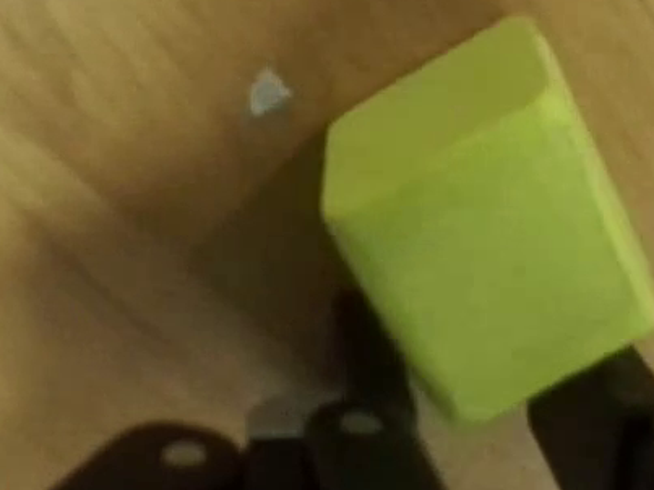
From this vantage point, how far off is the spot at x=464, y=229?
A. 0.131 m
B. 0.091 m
A
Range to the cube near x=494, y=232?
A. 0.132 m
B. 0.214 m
A
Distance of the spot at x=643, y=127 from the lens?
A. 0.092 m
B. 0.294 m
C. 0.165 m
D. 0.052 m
C
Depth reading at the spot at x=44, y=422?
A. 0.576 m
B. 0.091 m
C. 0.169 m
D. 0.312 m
C
